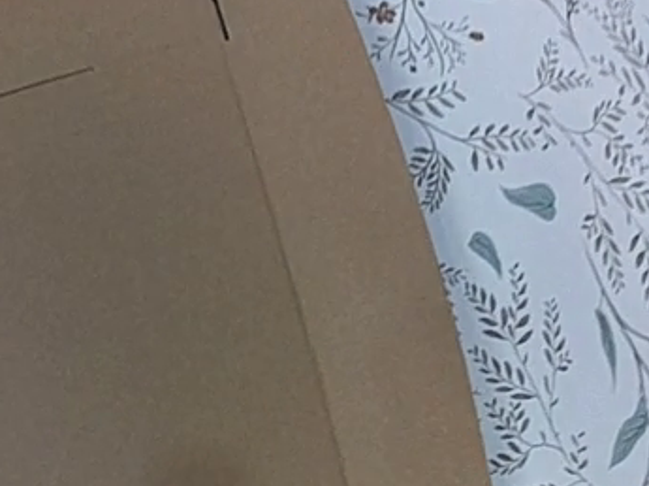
measured depth of point (309,129) (m) = 0.289
estimated depth of point (102,330) (m) = 0.252
range to point (527,259) (m) = 0.301
